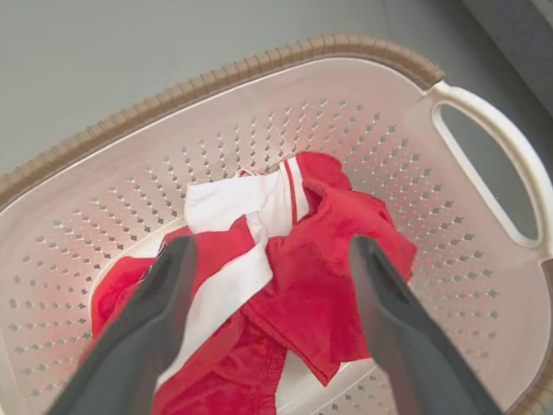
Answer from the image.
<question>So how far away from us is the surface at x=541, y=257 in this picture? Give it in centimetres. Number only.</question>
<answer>21.4</answer>
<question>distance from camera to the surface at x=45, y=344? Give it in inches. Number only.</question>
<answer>8.8</answer>
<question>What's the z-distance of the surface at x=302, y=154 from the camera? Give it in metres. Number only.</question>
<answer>0.315</answer>
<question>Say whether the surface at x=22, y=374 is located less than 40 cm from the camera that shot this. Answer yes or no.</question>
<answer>Yes.</answer>
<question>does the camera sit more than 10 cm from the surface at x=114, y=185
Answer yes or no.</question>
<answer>Yes.</answer>
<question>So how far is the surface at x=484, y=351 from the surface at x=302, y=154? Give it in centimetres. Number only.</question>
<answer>18.3</answer>
